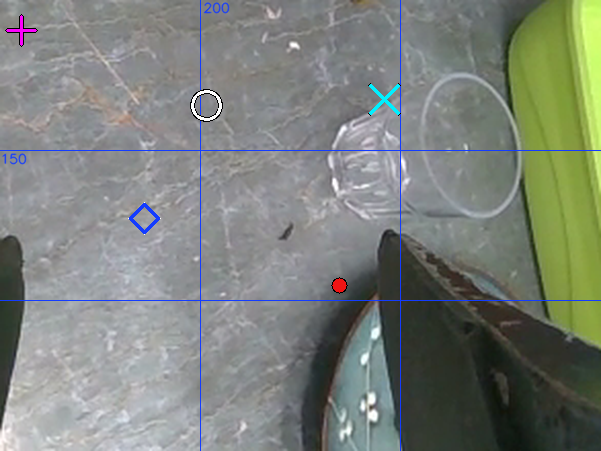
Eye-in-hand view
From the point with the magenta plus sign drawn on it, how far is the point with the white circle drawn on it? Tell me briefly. Just about 11.5 cm.
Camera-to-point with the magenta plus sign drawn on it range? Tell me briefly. Close to 39.7 cm.
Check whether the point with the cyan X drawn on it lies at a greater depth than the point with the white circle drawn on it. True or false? True.
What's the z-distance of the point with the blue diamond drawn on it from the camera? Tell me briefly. Roughly 43.2 cm.
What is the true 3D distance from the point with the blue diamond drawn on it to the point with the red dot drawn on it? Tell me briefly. I'd say 14.0 cm.
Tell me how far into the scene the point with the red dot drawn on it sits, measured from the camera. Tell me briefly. Around 51.1 cm.
